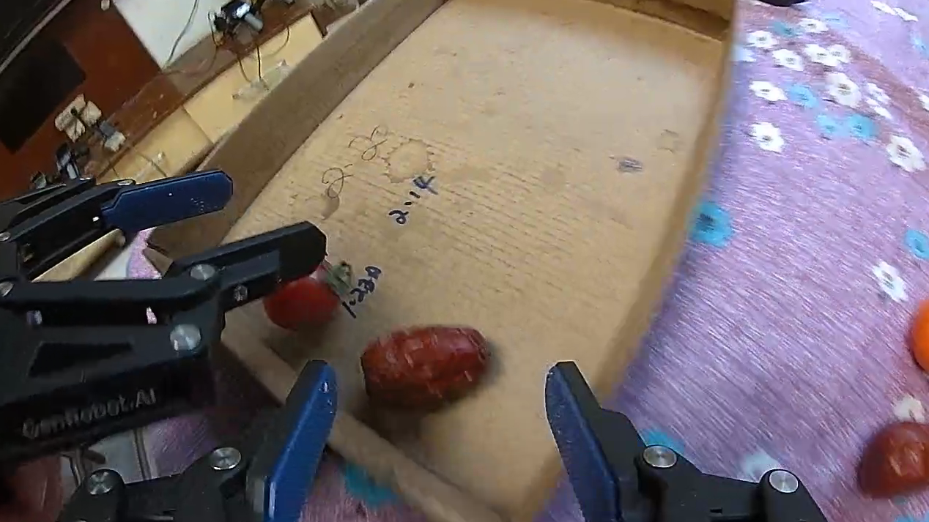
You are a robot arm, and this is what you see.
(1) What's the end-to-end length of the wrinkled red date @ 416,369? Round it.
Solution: close to 4 cm
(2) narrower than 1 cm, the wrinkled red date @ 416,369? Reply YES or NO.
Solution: NO
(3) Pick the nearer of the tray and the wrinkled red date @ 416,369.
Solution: The wrinkled red date is closest.
